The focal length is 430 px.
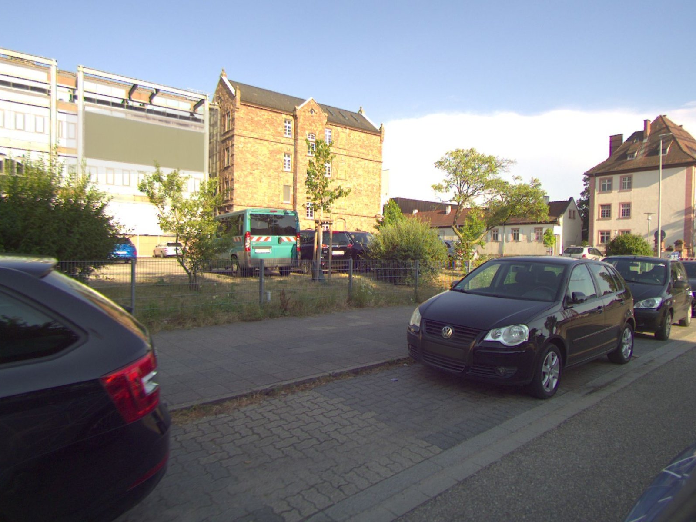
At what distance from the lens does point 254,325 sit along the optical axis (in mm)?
7797

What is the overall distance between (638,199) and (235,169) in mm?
48795

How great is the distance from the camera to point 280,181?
5164 centimetres

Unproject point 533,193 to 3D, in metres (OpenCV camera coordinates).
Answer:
(6.54, -2.31, 15.58)

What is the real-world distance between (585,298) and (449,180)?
1128 centimetres

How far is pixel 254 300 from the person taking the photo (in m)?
9.43

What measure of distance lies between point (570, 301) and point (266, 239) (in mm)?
10259

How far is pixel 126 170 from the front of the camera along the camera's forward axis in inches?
1615

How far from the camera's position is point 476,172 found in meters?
15.3

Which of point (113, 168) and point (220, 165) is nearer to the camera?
point (113, 168)

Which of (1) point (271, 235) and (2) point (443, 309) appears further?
(1) point (271, 235)

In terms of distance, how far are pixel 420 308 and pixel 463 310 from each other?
0.69 meters

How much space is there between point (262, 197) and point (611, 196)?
44.4 metres

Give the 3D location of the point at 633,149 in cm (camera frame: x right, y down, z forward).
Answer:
(3582, -1342, 5578)

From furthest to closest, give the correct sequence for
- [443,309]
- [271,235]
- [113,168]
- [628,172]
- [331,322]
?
[628,172] > [113,168] > [271,235] > [331,322] > [443,309]

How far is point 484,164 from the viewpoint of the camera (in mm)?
15993

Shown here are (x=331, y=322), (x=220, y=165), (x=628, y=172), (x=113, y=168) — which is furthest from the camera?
(x=628, y=172)

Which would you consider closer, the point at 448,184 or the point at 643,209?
the point at 448,184

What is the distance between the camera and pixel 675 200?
169ft

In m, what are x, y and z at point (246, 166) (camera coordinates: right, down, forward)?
(-11.68, -10.38, 48.80)

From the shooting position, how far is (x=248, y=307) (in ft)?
28.2

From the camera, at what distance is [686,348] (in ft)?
24.3

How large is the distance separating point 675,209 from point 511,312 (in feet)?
195
